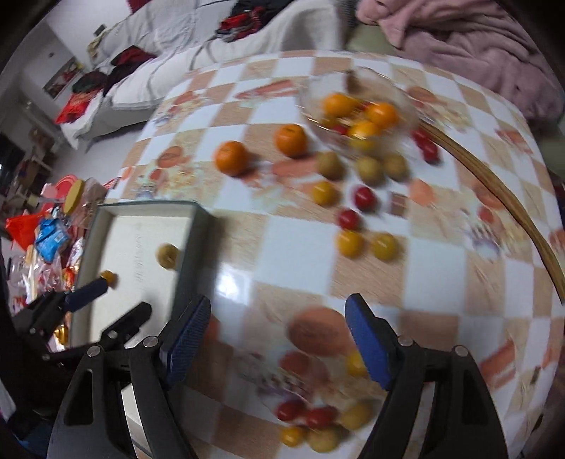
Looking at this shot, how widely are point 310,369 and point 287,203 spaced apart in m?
0.153

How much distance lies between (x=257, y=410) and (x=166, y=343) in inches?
5.55

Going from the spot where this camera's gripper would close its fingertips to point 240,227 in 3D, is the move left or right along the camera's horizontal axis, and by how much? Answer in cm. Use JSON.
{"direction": "left", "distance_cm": 3.7}

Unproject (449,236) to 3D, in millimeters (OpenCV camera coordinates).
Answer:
(164, -5, 159)

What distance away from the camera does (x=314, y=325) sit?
0.167 metres

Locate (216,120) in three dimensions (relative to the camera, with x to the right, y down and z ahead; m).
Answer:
(-0.090, -0.181, 0.280)

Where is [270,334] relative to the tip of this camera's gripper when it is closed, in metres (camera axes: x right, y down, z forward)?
(-0.007, 0.043, 0.043)

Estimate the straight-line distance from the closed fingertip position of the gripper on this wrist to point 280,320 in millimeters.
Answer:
55

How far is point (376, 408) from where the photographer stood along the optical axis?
0.129 metres

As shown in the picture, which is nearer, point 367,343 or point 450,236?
point 367,343

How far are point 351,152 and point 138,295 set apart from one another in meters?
0.278

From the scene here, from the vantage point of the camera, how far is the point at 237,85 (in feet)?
0.996

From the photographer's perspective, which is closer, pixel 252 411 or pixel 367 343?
pixel 367 343

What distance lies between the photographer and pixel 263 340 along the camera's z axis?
0.172 m

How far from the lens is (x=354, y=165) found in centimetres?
20.5

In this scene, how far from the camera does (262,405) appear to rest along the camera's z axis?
0.152m

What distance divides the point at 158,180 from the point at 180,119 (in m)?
0.134

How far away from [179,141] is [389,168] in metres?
0.291

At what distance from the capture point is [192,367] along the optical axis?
177 mm

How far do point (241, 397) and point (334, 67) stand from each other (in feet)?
1.491

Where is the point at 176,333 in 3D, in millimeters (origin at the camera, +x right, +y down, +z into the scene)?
(-41, 38, 76)

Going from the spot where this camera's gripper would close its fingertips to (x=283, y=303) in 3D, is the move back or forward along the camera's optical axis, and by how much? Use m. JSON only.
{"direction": "forward", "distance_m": 0.050}

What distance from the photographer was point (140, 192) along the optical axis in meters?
0.272

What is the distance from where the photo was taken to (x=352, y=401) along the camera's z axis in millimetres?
137

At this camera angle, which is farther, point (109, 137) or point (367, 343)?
point (109, 137)

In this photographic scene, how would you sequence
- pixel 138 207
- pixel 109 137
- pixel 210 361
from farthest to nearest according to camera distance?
1. pixel 109 137
2. pixel 138 207
3. pixel 210 361

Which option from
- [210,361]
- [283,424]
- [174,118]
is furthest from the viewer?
[174,118]
